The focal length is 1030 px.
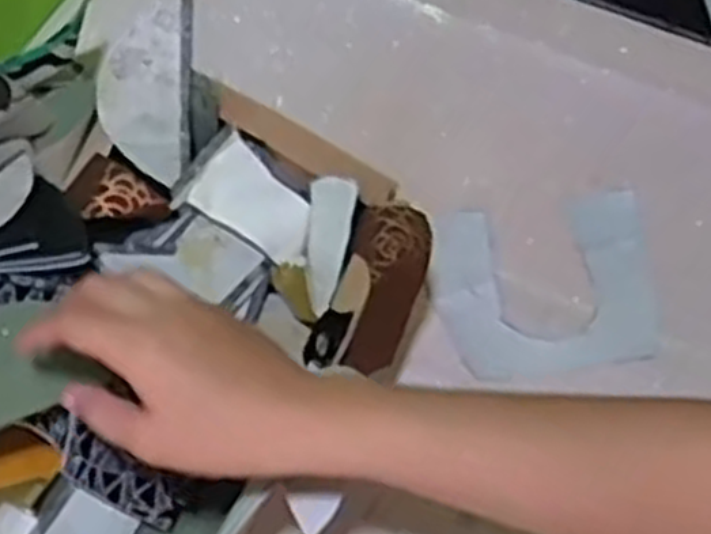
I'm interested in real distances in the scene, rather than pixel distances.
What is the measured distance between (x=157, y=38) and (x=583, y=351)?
12.53 inches

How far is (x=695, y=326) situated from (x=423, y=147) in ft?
0.697

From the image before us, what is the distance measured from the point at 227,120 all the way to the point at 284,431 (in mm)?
240

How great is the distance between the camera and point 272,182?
0.604 metres

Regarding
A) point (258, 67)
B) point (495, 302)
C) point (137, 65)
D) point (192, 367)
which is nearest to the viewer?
point (192, 367)

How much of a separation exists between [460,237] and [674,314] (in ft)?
0.473

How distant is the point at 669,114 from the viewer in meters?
0.717

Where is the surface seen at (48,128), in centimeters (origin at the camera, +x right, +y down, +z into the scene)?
(-18.6, -8.4, 62.5)

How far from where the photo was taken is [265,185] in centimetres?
60.2

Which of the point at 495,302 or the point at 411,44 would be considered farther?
the point at 411,44

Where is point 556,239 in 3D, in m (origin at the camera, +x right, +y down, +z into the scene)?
(0.132, -0.018, 0.675)

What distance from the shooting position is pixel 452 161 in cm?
70.1

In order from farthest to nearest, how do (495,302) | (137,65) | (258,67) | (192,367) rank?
1. (258,67)
2. (495,302)
3. (137,65)
4. (192,367)

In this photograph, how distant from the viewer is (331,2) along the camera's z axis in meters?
0.758

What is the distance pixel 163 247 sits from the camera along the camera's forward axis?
1.861 feet

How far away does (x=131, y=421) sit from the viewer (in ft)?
1.410

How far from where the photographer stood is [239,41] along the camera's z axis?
74.2 cm

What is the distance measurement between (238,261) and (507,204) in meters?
0.199

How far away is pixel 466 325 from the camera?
64.6cm

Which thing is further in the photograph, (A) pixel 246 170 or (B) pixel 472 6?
(B) pixel 472 6

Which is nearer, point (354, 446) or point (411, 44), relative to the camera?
point (354, 446)

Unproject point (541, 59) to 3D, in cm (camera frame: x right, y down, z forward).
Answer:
(13.3, -14.9, 73.4)

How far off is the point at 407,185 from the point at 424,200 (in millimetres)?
16
